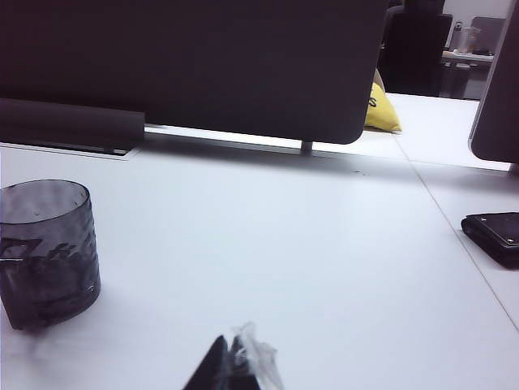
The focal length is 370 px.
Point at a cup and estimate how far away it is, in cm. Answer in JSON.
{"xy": [48, 253], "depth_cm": 27.7}
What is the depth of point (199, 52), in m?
0.677
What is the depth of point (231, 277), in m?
0.376
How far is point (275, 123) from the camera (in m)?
0.721
